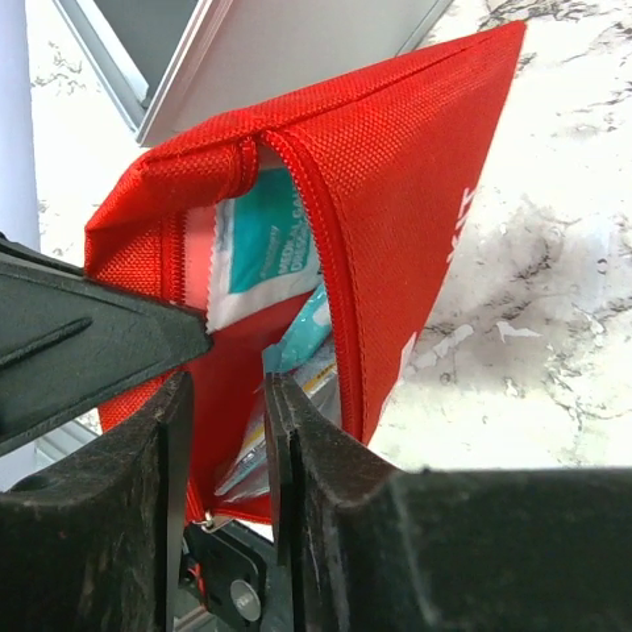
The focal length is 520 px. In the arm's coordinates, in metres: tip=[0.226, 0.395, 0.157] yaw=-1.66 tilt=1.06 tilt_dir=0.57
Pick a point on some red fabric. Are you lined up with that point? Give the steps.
Red fabric: at (383, 145)
Spot straight below the gripper: (312, 363)
Error right in the image ≈ 0.043 m
Error up in the image ≈ 0.061 m
Image right, in the arm's axes = (cos(yaw), sin(yaw)) = (cos(-1.66), sin(-1.66)) = (-0.089, -0.996)
Image up, in the arm's axes = (-sin(yaw), cos(yaw)) = (0.996, -0.089)
Move = error right × image right + error up × image up = 0.043 × (-0.089, -0.996) + 0.061 × (0.996, -0.089) = (0.057, -0.048) m
Goal = tip + move = (0.226, 0.395) + (0.057, -0.048) = (0.283, 0.347) m
Length of the move = √(0.057² + (-0.048)²) = 0.075 m
Lined up (within 0.02 m)? 0.075 ≥ 0.02, so no
